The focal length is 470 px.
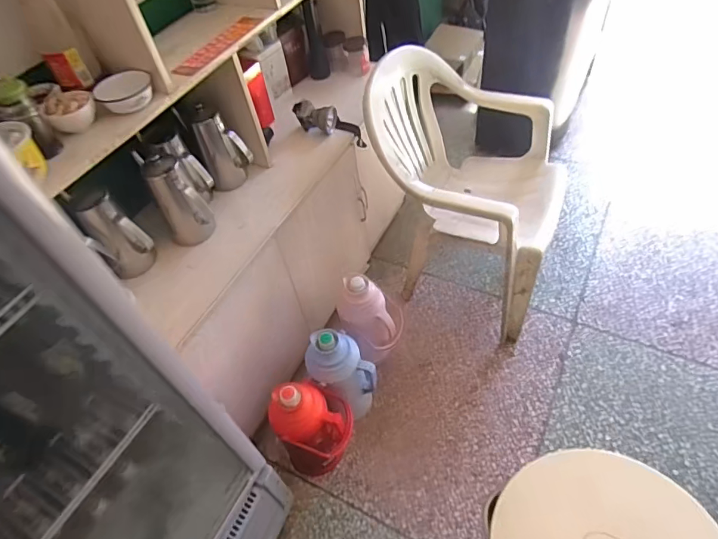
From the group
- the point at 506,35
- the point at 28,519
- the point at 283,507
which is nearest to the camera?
the point at 28,519

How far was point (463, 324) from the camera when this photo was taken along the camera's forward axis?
1.60 meters

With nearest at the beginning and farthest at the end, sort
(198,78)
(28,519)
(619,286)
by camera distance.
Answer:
1. (28,519)
2. (198,78)
3. (619,286)

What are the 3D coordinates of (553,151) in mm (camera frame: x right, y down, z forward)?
(861, -525, 2093)

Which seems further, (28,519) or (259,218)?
(259,218)

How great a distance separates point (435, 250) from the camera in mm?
1769

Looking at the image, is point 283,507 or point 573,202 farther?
point 573,202

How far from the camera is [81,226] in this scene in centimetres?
99.4

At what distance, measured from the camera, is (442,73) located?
143.7 cm

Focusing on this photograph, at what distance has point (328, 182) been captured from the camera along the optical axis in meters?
1.36

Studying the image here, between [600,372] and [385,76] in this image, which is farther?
[600,372]

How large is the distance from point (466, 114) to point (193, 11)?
139.3 cm

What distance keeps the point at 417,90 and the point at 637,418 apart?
3.770ft

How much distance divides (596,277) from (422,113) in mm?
850

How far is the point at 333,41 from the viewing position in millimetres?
1581

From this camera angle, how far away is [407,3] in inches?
78.08

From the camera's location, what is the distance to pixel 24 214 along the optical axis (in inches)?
18.09

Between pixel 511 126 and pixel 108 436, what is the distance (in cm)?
175.5

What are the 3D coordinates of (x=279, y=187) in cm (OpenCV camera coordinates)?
(-22.2, -22.8, 131.4)

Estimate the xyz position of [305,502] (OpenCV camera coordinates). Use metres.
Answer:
(-0.148, 0.645, 1.304)

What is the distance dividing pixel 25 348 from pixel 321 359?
0.68 meters

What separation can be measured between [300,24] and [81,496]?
4.776 feet

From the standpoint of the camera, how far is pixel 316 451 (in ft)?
4.02
